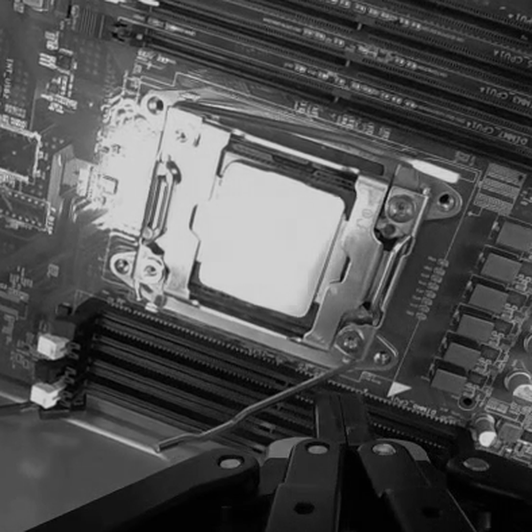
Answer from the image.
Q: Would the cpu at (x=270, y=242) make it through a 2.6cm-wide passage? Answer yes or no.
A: No.
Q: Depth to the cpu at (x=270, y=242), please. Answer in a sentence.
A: In this image, the depth of the cpu at (x=270, y=242) is roughly 16.4cm.
